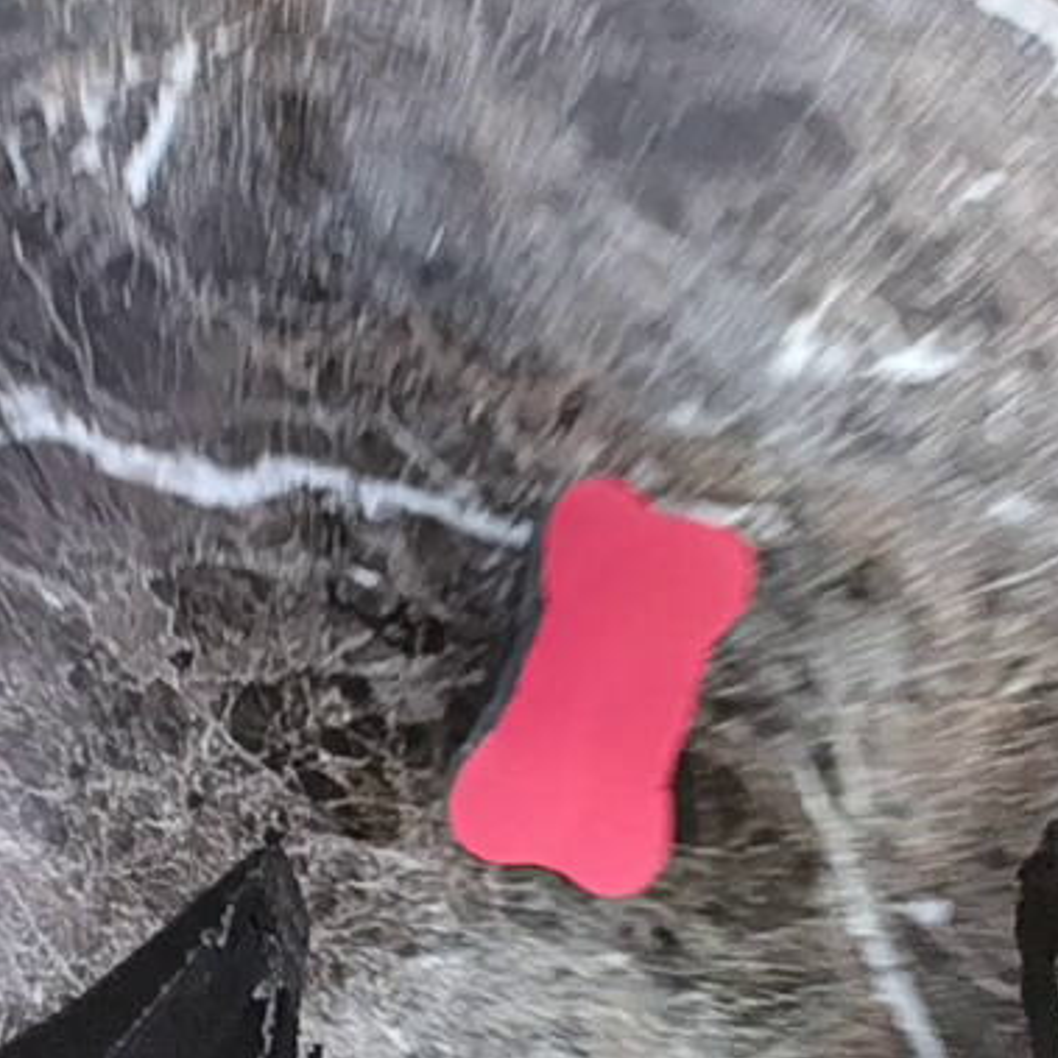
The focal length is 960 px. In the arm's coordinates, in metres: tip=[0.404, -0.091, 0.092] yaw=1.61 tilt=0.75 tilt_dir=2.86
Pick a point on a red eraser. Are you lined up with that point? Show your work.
Red eraser: at (565, 788)
Going straight down, the gripper lands at: (556, 814)
Offset right in the image ≈ 0.001 m
Offset up in the image ≈ 0.005 m
Image right, in the arm's axes = (cos(yaw), sin(yaw)) = (cos(1.61), sin(1.61)) = (-0.039, 0.999)
Image up, in the arm's axes = (-sin(yaw), cos(yaw)) = (-0.999, -0.039)
Move = offset right × image right + offset up × image up = 0.001 × (-0.039, 0.999) + 0.005 × (-0.999, -0.039) = (-0.005, 0.001) m
Goal = tip + move = (0.404, -0.091) + (-0.005, 0.001) = (0.399, -0.090) m
Length of the move = √((-0.005)² + 0.001²) = 0.005 m
Lined up (within 0.02 m)? 0.005 < 0.02, so yes
